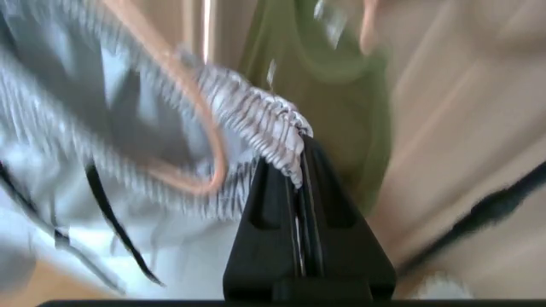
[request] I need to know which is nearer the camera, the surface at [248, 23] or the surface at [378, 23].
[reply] Going with the surface at [378, 23].
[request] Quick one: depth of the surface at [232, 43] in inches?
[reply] Roughly 22.7 inches.
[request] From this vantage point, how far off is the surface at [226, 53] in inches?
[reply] Roughly 23.3 inches.
